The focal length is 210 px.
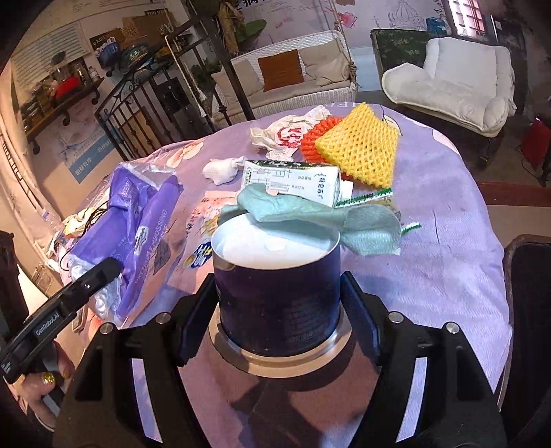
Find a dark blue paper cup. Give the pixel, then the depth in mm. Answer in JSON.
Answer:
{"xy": [276, 286], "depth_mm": 78}

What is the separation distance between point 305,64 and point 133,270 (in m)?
1.852

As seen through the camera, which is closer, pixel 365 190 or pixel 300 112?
pixel 365 190

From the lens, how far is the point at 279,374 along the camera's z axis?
0.084m

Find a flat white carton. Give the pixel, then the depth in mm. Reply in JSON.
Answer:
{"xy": [293, 179], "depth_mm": 223}

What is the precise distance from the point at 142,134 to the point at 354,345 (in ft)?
5.152

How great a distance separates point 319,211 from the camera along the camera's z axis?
0.102 m

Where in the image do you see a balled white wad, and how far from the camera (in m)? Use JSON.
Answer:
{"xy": [222, 169], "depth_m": 0.332}

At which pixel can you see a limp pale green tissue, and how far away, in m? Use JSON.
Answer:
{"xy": [310, 215], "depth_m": 0.102}

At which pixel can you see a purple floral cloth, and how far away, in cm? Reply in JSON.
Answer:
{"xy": [448, 241], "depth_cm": 13.6}

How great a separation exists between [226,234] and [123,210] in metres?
0.128

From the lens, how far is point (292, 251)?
88mm

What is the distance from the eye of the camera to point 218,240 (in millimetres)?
95

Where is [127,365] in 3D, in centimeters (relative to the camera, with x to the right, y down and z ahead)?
(-6.0, 5.6, 5.3)

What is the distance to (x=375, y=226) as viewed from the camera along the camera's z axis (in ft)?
0.320

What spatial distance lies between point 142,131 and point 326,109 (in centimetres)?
131.3

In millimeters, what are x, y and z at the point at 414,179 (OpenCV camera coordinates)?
(158, -52, 208)

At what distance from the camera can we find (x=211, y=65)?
1840mm

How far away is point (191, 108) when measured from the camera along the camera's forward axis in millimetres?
1618

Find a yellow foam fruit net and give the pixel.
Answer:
(358, 148)

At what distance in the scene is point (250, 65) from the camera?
4.874 ft

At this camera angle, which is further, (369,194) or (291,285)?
(369,194)

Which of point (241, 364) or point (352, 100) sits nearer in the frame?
point (241, 364)
